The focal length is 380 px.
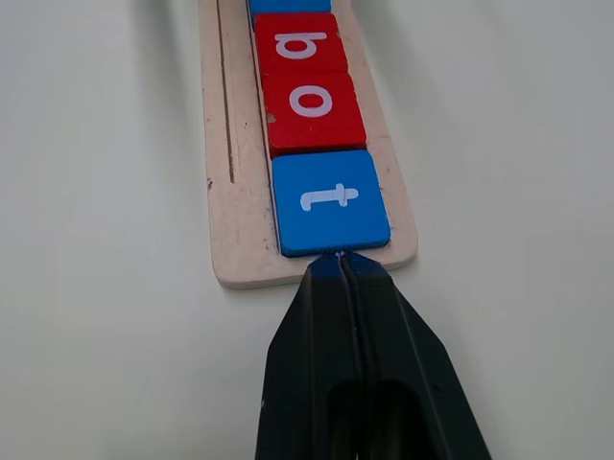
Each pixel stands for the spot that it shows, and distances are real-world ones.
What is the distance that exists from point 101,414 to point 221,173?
0.076 meters

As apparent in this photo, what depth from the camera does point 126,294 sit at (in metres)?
0.111

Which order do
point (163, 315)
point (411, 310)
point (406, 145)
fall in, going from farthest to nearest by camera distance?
point (406, 145), point (163, 315), point (411, 310)

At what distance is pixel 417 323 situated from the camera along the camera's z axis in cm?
7.1

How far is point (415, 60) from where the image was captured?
0.155m

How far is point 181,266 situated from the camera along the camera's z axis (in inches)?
4.52

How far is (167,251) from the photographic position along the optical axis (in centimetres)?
11.6

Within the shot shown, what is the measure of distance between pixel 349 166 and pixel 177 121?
0.208 feet

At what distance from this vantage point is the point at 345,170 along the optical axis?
121 millimetres

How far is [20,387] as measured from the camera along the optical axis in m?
0.101

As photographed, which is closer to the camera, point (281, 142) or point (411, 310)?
point (411, 310)

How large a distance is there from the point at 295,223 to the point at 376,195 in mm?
27

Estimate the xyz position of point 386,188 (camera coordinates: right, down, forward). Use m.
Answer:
(0.028, -0.014, 0.126)

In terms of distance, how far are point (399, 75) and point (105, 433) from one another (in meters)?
0.155

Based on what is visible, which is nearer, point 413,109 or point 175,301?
point 175,301

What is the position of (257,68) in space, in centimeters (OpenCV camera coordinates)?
(-1.7, -6.0, 14.1)

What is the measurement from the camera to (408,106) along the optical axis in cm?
14.5
